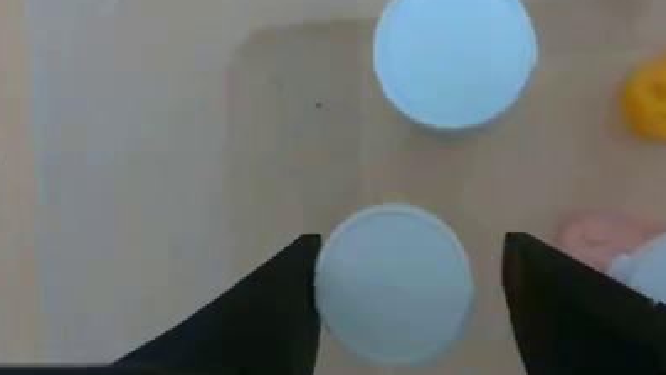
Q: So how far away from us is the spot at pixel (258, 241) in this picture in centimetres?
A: 16.1 cm
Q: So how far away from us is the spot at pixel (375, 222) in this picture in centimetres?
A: 9.4 cm
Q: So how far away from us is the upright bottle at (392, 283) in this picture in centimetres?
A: 9.2 cm
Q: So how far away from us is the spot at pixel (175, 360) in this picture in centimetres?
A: 6.1 cm
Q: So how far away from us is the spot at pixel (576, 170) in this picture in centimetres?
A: 14.1 cm
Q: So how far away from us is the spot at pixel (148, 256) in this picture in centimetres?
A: 16.9 cm
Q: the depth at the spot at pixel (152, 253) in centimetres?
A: 16.9 cm
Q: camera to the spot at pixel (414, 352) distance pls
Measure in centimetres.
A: 9.0 cm
